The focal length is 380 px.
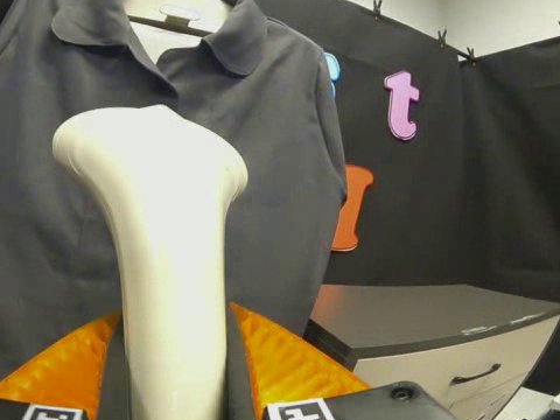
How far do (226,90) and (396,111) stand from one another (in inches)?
44.57

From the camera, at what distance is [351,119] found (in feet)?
4.264

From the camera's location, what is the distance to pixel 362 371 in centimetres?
38.3

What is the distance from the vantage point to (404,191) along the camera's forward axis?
1.410 m

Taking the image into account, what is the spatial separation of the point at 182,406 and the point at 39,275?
0.969ft

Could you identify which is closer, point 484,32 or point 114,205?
point 114,205

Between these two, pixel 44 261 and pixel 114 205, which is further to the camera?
pixel 44 261

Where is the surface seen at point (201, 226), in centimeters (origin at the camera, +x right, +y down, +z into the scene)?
(-2.7, 0.7, 13.0)

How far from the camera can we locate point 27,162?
0.307 meters

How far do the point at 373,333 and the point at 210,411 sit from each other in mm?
407

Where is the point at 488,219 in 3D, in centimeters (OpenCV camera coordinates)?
(88.7, 8.4, 143.8)

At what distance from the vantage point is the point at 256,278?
1.337ft

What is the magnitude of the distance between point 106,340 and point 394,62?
1.575 metres

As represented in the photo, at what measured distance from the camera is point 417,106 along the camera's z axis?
1.442m

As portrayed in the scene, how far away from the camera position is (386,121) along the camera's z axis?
136.8 cm

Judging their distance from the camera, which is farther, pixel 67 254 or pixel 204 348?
pixel 67 254

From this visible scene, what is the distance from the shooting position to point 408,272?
1.446 m

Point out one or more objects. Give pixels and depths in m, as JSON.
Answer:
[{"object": "hanging shirt", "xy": [29, 183], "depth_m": 0.308}]
